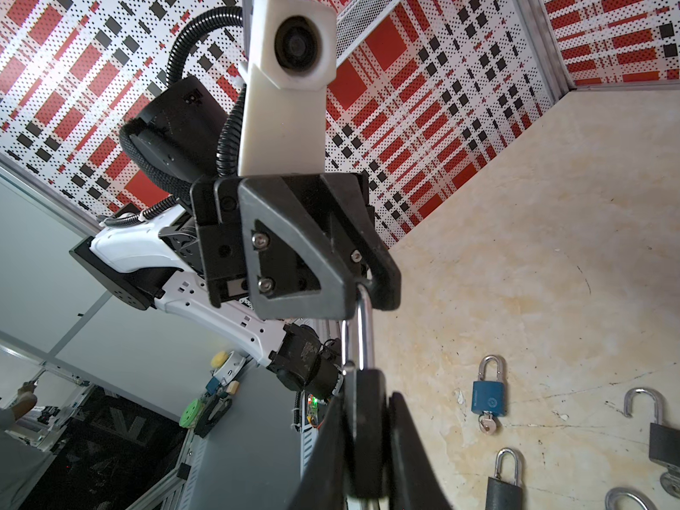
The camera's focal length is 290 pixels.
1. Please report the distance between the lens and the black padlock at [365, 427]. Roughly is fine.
8 cm.
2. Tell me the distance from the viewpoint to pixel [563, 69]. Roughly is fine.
64 cm.
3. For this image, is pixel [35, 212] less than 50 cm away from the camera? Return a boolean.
False
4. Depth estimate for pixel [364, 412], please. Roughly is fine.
8 cm.
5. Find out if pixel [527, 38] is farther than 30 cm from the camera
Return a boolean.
True
